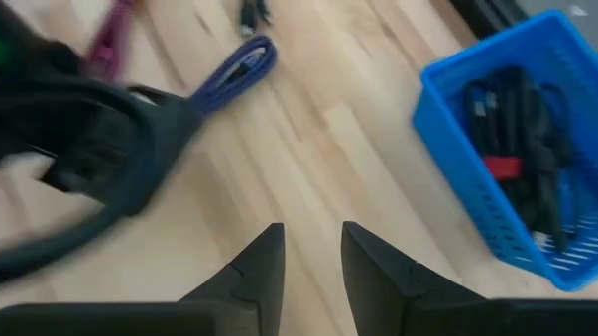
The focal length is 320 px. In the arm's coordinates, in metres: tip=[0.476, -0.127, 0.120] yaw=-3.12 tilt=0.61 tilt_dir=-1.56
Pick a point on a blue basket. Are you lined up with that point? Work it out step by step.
Blue basket: pixel (543, 46)
Where the gripper would land if lowered straight down: (299, 250)
Offset right in the picture ~ 0.175 m
Offset up in the picture ~ 0.140 m
Picture right, in the arm's axes = (cos(yaw), sin(yaw)) = (cos(-3.12), sin(-3.12)) = (-1.000, -0.022)
Picture up, in the arm's axes = (-sin(yaw), cos(yaw)) = (0.022, -1.000)
Move = offset right * picture right + offset up * picture up = 0.175 * (-1.000, -0.022) + 0.140 * (0.022, -1.000) = (-0.172, -0.144) m
Target = tip + move = (0.476, -0.127) + (-0.172, -0.144) = (0.304, -0.271) m
Distance to move = sqrt((-0.172)**2 + (-0.144)**2) = 0.224 m
Lined up (within 0.02 m)? 0.224 >= 0.02, so no
